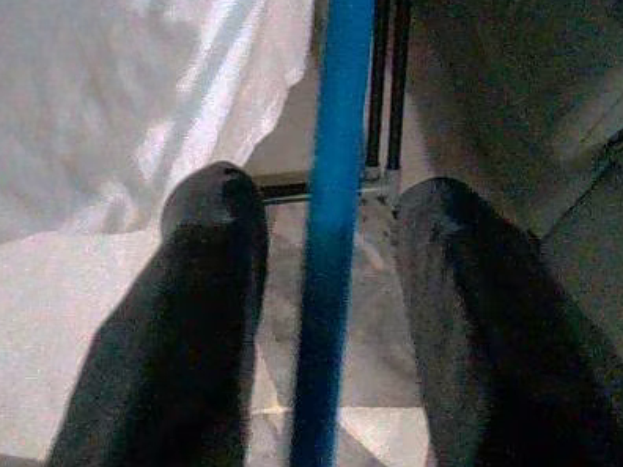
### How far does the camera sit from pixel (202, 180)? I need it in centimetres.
Maybe 9 cm.

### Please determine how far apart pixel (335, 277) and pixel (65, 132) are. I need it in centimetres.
The distance is about 16 cm.

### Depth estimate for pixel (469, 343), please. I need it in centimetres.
7 cm from the camera.

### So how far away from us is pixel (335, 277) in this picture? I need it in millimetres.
Estimated at 95 mm.

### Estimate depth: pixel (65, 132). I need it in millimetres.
The camera is 222 mm from pixel (65, 132).

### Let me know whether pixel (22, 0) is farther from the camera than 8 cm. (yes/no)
yes

